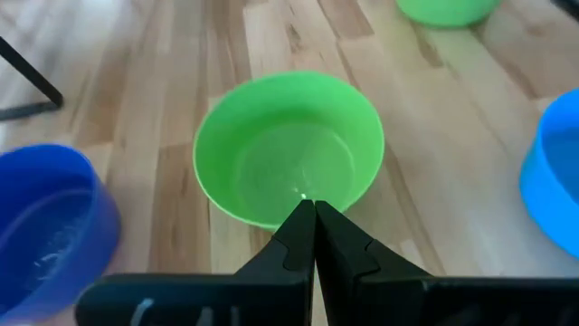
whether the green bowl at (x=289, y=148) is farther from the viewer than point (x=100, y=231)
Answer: yes
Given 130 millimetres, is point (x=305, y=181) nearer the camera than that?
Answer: no
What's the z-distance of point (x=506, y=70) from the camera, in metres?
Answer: 0.247 metres
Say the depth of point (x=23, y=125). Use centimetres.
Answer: 27.7 centimetres
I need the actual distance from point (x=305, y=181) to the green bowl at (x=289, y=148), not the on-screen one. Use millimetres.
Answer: 30 millimetres
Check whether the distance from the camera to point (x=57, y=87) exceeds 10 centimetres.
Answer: yes
